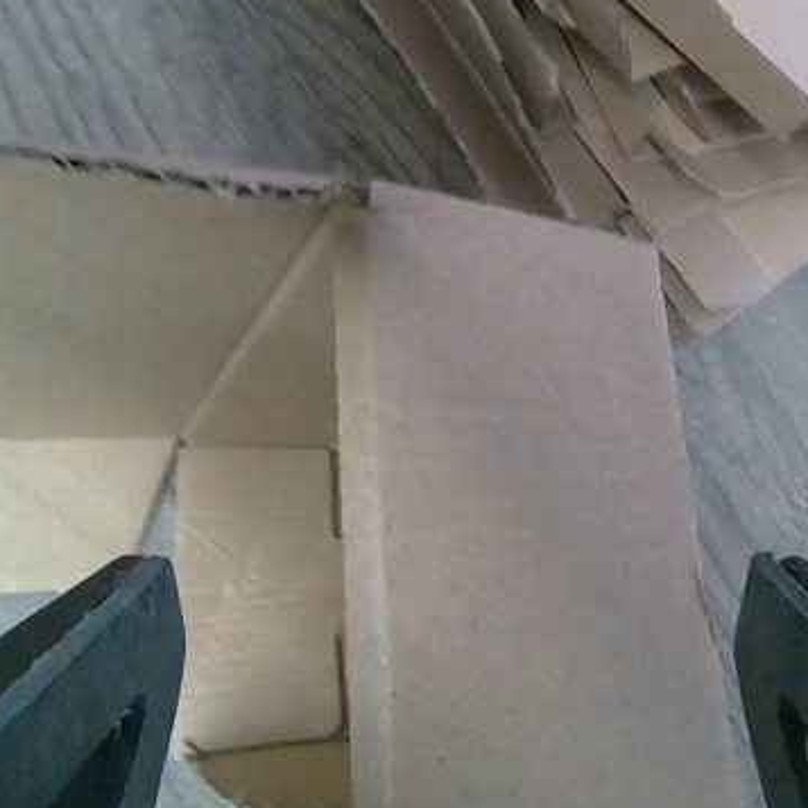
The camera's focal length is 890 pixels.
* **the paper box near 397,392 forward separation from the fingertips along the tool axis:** 3 cm
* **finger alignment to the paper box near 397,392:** left: 1 cm and up: 1 cm
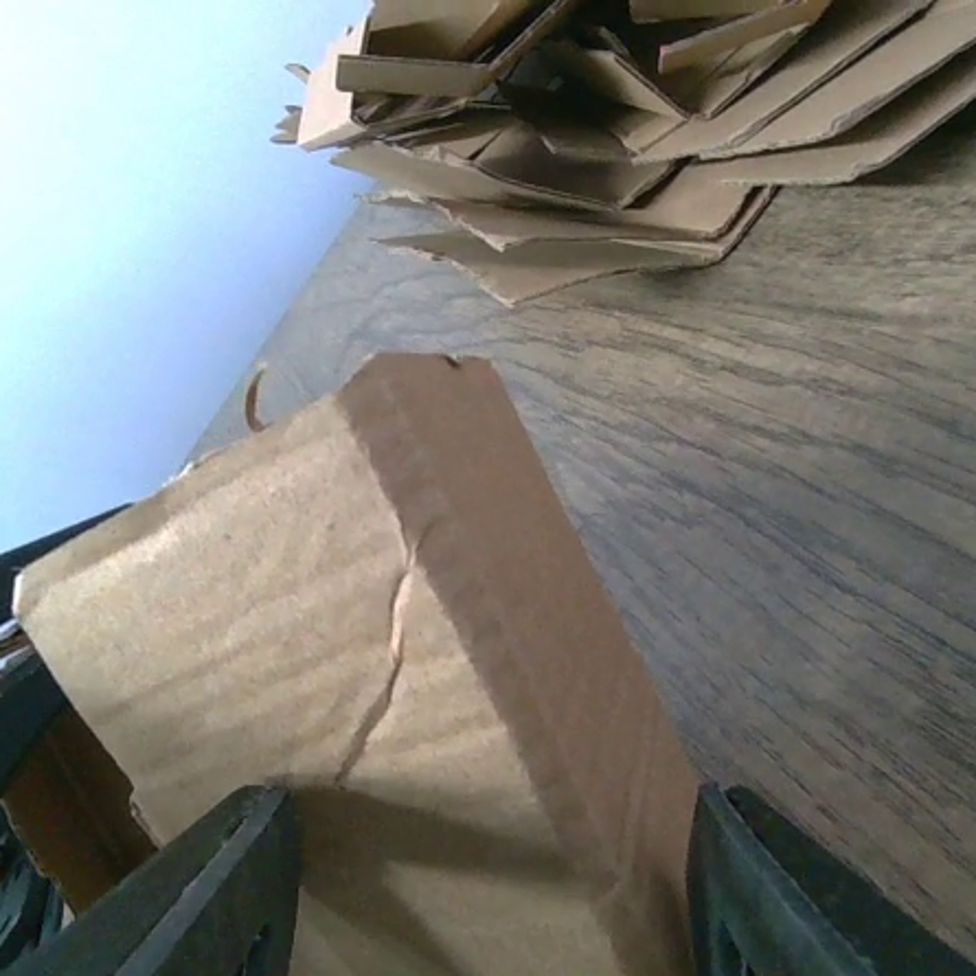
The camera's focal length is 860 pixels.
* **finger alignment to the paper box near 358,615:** left: 1 cm and up: 3 cm
